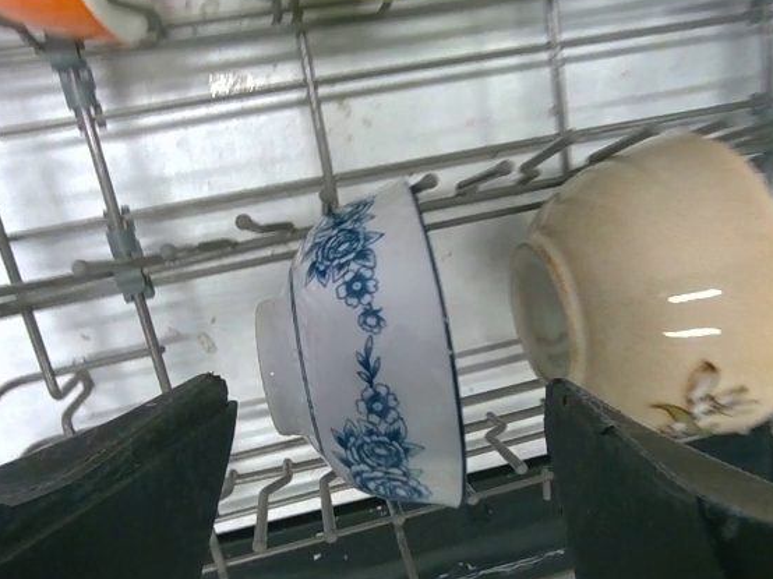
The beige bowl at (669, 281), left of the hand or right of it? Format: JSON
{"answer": "right"}
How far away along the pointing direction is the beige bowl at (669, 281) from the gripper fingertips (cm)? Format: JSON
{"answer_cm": 4.7}
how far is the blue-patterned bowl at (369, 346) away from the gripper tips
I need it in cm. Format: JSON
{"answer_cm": 2.2}
